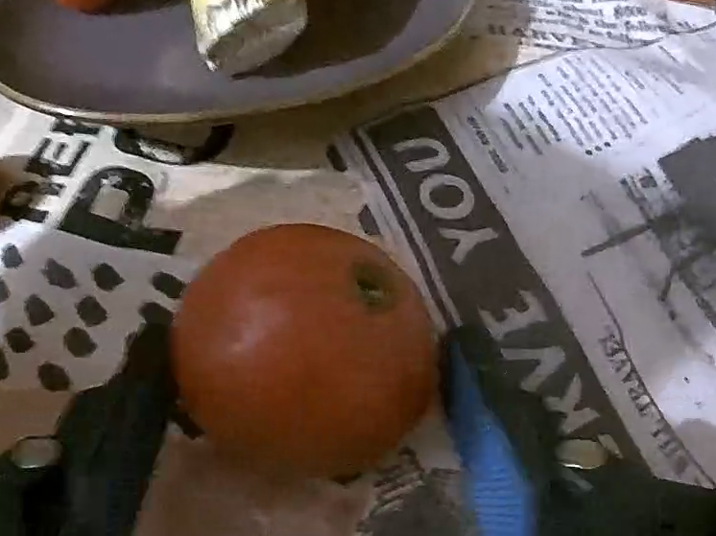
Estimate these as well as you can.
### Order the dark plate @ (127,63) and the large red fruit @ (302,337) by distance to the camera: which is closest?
the large red fruit

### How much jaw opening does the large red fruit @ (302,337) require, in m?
around 0.047 metres

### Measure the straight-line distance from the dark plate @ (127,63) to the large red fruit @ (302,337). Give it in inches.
around 5.6 inches

